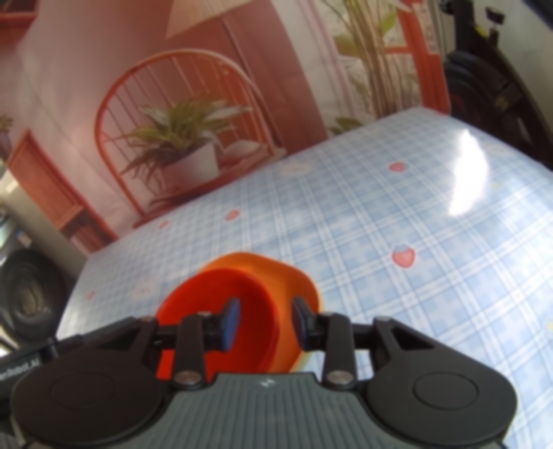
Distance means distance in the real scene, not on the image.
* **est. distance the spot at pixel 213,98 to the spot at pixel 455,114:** 73.4 centimeters.
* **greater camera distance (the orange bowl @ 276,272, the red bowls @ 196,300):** The orange bowl.
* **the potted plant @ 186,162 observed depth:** 58.5 centimeters.
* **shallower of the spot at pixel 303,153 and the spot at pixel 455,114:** The spot at pixel 303,153.
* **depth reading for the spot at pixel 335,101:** 53.0 centimeters.
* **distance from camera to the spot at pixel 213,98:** 49.5 centimeters.
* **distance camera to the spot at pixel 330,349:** 7.0 centimeters.
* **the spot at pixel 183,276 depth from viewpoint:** 36.9 centimeters.
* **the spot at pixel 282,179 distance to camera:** 43.7 centimeters.
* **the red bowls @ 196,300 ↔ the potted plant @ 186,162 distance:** 47.3 centimeters.
